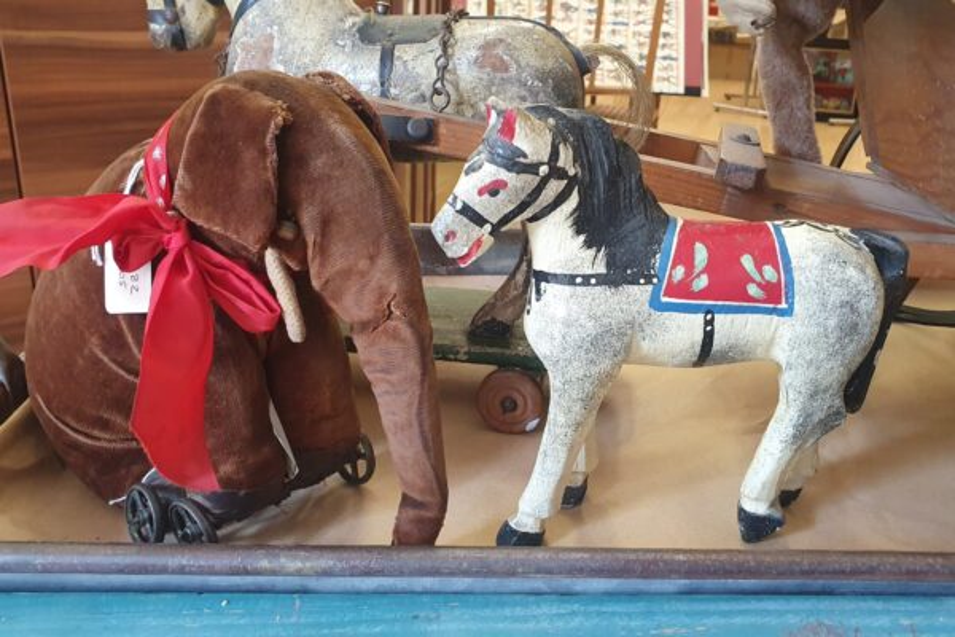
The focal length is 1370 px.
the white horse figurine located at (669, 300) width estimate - 309 mm
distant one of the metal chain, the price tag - the metal chain
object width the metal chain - 12 mm
